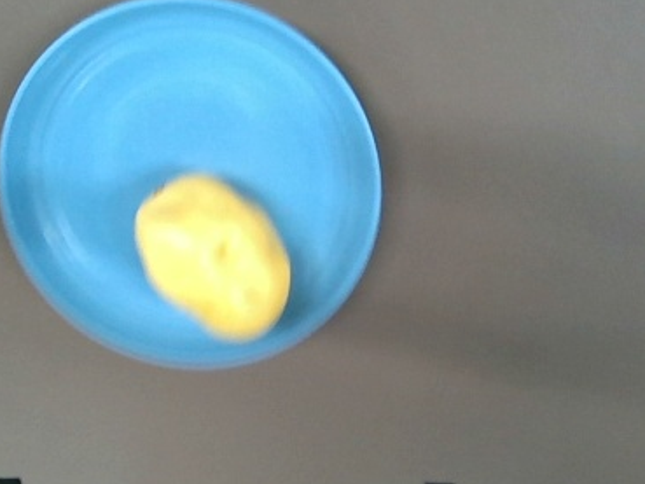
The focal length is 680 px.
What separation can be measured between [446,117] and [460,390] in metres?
0.167

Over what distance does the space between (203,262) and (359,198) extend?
0.295 ft

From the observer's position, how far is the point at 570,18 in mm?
348

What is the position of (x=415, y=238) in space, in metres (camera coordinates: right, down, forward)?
(0.051, -0.002, 0.384)

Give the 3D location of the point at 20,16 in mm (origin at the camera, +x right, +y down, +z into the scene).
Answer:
(-155, -116, 336)

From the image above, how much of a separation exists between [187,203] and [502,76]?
17.4cm

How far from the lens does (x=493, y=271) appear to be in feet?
1.289

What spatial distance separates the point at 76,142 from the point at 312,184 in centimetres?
12.7

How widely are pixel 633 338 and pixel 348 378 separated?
16.9 centimetres

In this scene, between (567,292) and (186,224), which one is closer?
(186,224)

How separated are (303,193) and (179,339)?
111 mm

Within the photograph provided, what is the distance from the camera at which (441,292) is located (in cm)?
39.6

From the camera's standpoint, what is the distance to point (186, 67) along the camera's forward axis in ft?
1.124

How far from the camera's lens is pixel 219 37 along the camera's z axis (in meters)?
0.335

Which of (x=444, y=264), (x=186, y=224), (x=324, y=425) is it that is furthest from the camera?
(x=324, y=425)

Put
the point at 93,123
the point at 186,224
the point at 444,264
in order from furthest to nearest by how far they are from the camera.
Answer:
the point at 444,264, the point at 93,123, the point at 186,224

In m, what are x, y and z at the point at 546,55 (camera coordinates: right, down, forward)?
(0.113, -0.095, 0.353)

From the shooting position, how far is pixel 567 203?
0.381m

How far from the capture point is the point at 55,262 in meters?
0.365

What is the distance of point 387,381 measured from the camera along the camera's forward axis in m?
0.415

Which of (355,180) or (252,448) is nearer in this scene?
(355,180)

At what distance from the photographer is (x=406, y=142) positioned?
0.366 m
